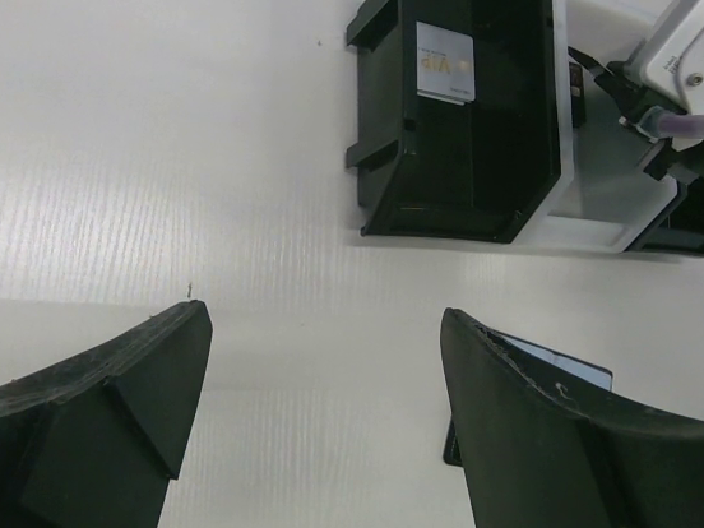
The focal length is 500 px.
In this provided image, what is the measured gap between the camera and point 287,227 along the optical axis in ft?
1.069

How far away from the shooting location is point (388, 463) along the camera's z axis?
343mm

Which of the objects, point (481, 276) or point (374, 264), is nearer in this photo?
point (374, 264)

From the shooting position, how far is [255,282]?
12.35 inches

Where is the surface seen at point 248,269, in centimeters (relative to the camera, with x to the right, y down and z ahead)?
(-6.5, 0.4, 31.2)

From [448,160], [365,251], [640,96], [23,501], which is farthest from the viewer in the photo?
[448,160]

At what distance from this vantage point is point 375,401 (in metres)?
0.343

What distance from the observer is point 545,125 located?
1.084ft

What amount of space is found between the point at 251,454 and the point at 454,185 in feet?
0.775

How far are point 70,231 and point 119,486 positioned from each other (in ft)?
0.731

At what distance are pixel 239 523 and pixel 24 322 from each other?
0.555ft

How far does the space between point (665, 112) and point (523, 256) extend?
0.188 metres

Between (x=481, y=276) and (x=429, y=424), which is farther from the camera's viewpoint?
(x=481, y=276)

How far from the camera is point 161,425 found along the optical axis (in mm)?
109

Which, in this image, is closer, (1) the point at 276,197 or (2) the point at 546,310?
(1) the point at 276,197

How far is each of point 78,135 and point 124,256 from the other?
7.3 cm

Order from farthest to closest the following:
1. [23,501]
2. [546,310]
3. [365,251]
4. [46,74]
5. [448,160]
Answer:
[546,310], [448,160], [365,251], [46,74], [23,501]

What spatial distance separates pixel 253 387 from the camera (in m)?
0.308

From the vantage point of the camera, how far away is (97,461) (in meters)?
0.082

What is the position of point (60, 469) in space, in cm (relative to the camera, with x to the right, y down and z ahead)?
(-4.2, 3.0, 7.1)

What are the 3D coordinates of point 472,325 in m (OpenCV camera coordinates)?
(0.029, 0.015, 0.120)

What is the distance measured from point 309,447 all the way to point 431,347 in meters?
0.112

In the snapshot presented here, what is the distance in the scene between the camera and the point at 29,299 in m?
0.261
